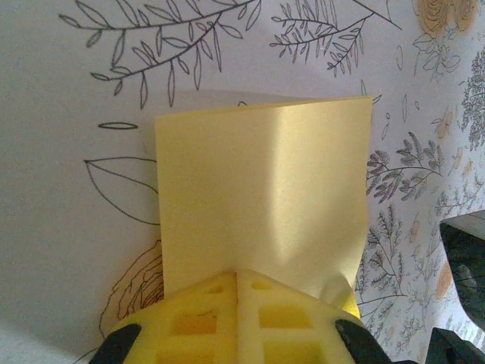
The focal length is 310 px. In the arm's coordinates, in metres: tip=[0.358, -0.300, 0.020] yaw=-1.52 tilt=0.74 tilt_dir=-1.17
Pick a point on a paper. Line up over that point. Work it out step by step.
Paper: at (262, 184)
Spot straight below the gripper: (233, 283)
Offset right in the image ≈ 0.008 m
Offset up in the image ≈ 0.031 m
Image right, in the arm's axes = (cos(yaw), sin(yaw)) = (cos(-1.52), sin(-1.52)) = (0.051, -0.999)
Image up, in the arm's axes = (-sin(yaw), cos(yaw)) = (0.999, 0.051)
Move = offset right × image right + offset up × image up = 0.008 × (0.051, -0.999) + 0.031 × (0.999, 0.051) = (0.031, -0.006) m
Goal = tip + move = (0.358, -0.300) + (0.031, -0.006) = (0.389, -0.306) m
Distance to move = √(0.031² + (-0.006)²) = 0.032 m
Lined up before the move (within 0.02 m)? 0.032 ≥ 0.02, so no
